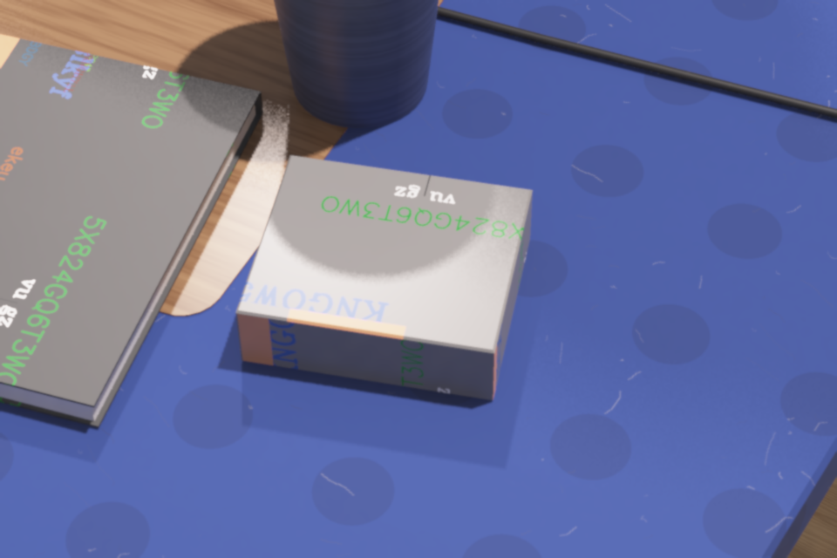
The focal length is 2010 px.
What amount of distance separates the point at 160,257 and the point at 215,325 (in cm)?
3.0

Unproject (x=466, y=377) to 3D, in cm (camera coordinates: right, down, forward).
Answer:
(1.5, 3.2, 64.7)

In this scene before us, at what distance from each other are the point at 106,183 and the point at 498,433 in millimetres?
168

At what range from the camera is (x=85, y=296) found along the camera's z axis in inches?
26.29

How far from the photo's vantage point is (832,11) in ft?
2.542

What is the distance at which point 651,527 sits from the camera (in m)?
0.621

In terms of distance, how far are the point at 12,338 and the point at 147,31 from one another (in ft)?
0.536

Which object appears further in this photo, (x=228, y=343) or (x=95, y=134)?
(x=95, y=134)

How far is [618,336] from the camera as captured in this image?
2.201 ft

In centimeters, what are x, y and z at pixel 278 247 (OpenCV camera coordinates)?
(-4.6, -1.1, 66.3)

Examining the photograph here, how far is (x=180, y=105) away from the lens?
726mm

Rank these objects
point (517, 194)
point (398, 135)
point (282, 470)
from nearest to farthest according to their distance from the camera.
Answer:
1. point (282, 470)
2. point (517, 194)
3. point (398, 135)

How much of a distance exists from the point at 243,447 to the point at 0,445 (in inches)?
3.07

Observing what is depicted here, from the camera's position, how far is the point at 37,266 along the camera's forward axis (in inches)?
26.64

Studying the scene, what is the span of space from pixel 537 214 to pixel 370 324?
95mm

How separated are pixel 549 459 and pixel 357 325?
7.4cm

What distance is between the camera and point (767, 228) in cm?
70.2

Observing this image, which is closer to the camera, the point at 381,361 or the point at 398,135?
the point at 381,361

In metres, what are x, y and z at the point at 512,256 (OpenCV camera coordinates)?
(0.031, -0.007, 0.660)

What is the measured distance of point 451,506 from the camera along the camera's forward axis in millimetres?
627

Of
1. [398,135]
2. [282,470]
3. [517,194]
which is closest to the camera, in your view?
[282,470]

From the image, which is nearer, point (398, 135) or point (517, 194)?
point (517, 194)

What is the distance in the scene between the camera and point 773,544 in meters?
0.618
